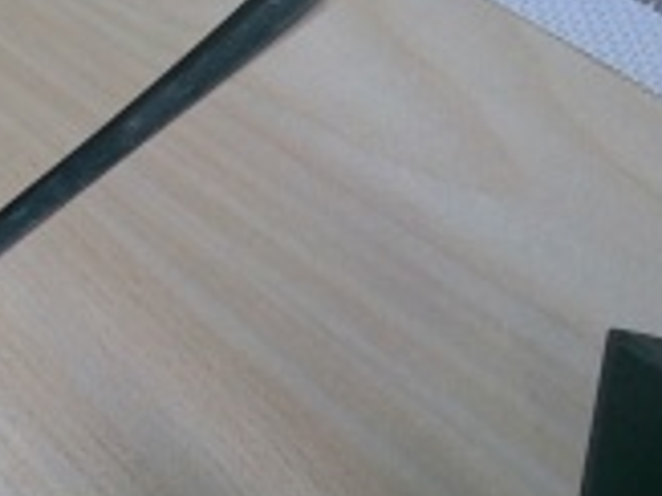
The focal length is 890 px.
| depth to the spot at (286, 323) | 0.14 m |
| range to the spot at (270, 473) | 0.13 m |
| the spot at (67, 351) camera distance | 0.14 m |
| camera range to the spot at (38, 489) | 0.13 m |
